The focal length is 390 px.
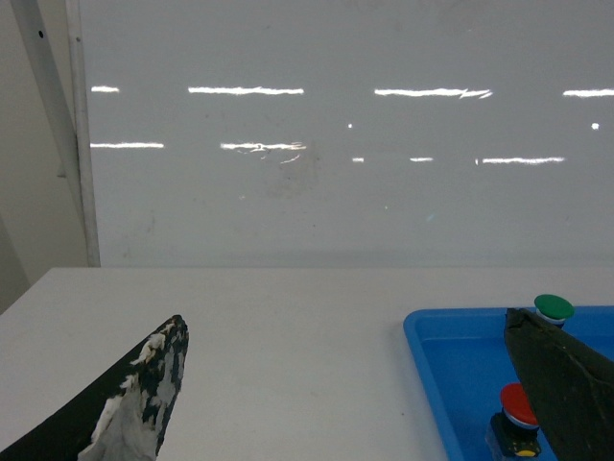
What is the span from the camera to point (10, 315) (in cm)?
49.9

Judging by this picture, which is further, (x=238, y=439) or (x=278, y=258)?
(x=278, y=258)

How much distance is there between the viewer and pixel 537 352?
0.287ft

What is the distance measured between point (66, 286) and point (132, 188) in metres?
0.170

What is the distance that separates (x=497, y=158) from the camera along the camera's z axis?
61.1 centimetres

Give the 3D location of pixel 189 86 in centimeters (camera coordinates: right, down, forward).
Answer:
(-18.8, -22.8, 56.6)

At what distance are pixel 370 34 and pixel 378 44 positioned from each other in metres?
0.019

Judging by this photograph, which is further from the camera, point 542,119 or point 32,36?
point 542,119

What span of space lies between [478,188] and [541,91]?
6.86 inches

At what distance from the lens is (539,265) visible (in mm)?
650

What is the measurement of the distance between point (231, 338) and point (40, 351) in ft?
0.717

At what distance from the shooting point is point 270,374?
42.4cm

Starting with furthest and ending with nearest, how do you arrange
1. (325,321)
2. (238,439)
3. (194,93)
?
(194,93), (325,321), (238,439)

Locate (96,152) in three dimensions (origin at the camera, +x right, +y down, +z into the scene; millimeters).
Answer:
(-331, -135, 576)

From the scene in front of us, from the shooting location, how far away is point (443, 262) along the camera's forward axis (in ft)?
2.105

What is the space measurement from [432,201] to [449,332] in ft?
0.759

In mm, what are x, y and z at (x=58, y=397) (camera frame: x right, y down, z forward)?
(-264, 158, 393)

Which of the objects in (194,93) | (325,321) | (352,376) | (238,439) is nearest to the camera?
(238,439)

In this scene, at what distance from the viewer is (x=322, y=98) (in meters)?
0.581

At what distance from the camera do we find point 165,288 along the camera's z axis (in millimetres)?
556

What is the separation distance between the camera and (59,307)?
20.29 inches

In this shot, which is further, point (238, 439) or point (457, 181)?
point (457, 181)

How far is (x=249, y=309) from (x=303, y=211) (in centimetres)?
18.1
